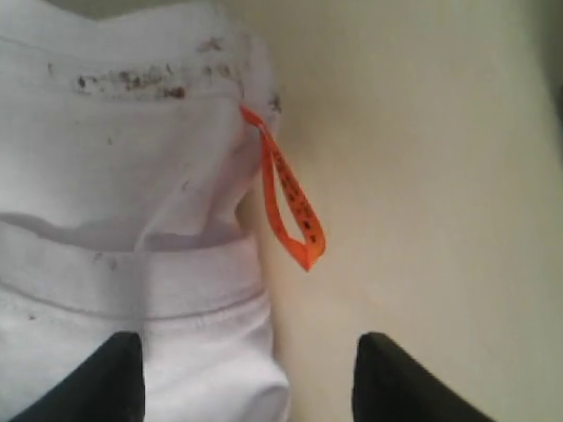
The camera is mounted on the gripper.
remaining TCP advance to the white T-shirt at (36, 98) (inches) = 3.8
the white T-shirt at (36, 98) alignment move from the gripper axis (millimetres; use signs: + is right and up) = [-77, 51]
